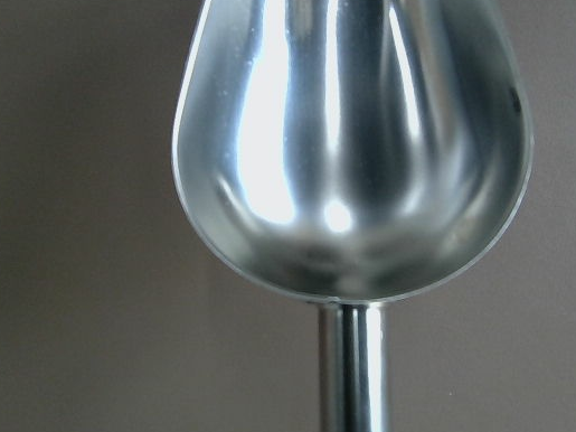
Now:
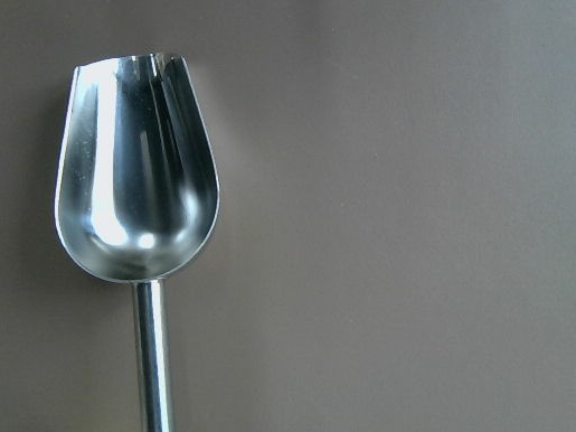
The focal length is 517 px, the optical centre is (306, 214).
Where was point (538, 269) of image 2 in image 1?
out of view
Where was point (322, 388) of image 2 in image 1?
out of view
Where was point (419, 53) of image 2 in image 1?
out of view
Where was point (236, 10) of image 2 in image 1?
out of view
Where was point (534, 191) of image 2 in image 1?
out of view
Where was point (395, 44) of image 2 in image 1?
out of view
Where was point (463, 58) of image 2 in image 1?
out of view
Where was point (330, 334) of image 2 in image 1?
out of view
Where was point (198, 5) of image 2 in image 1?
out of view
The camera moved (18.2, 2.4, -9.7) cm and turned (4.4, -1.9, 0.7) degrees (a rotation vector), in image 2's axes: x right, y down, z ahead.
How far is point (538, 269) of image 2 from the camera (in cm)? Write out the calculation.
Match in image 1: out of view, so can't triangulate
Depth ~ 33.1 cm
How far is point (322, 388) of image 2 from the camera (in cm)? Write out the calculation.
Match in image 1: out of view, so can't triangulate
Depth ~ 33.8 cm
